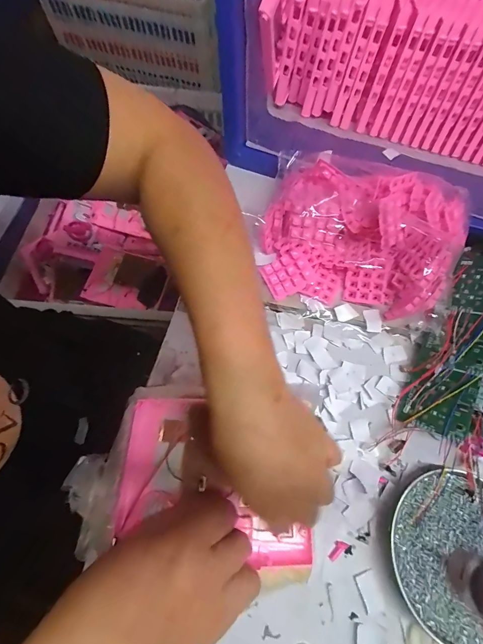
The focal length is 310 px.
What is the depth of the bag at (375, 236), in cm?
39.2
